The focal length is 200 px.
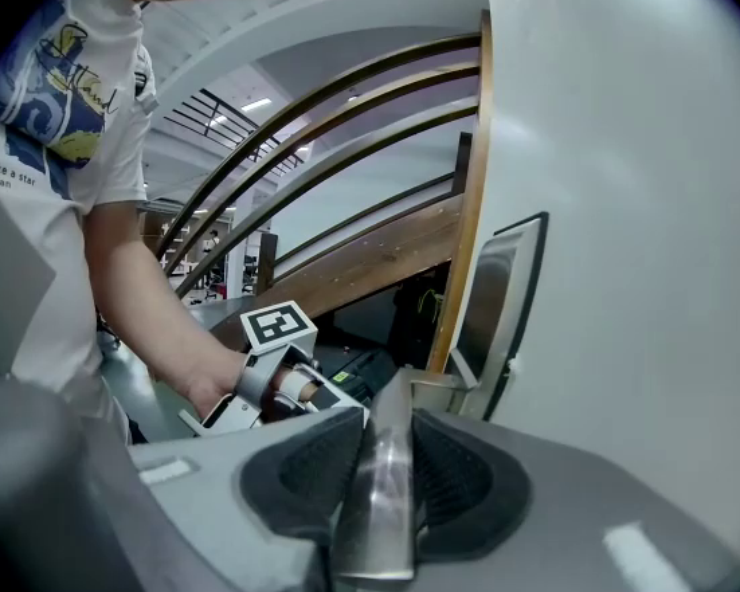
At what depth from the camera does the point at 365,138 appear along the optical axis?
1.903 ft

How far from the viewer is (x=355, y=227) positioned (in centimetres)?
207.6

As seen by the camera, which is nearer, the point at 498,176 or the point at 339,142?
the point at 498,176

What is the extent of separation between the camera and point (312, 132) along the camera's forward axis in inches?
24.55

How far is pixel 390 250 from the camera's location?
691mm

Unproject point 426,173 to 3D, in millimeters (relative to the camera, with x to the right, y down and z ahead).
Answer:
(548, -1244, 1843)

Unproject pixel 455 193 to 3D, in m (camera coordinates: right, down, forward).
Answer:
(0.798, -0.984, 1.726)

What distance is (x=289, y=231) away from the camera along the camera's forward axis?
233.2 centimetres

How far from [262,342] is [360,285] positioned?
568 mm

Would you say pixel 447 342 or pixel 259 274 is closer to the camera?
pixel 447 342

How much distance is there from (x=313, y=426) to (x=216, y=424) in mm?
131

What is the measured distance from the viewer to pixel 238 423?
0.443 feet

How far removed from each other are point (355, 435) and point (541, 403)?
0.090m

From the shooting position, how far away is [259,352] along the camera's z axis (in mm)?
168

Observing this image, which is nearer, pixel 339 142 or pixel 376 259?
pixel 376 259

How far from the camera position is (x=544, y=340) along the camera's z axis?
6.7 cm

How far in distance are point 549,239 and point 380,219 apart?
81.45 inches
